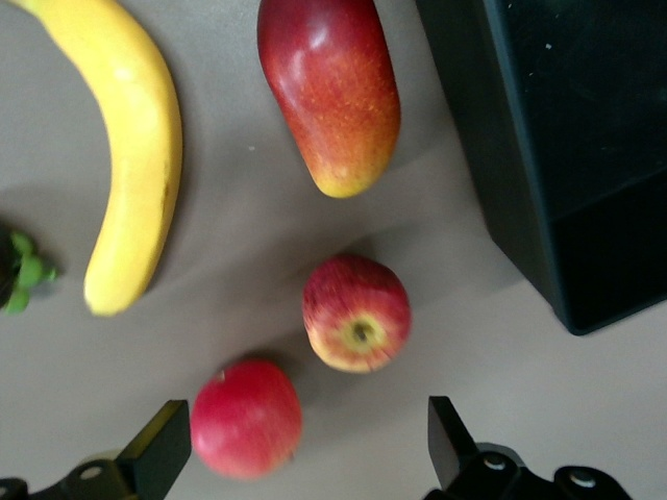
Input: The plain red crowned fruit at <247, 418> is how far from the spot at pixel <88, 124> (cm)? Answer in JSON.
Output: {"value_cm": 20.5}
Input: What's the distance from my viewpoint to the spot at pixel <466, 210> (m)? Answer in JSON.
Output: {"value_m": 0.286}
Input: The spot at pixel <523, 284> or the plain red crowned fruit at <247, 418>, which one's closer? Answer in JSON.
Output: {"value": "plain red crowned fruit at <247, 418>"}
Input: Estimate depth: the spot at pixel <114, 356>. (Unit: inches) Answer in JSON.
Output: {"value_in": 11.7}
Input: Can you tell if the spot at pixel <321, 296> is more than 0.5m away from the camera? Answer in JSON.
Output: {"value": false}
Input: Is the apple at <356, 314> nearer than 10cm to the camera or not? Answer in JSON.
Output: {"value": false}
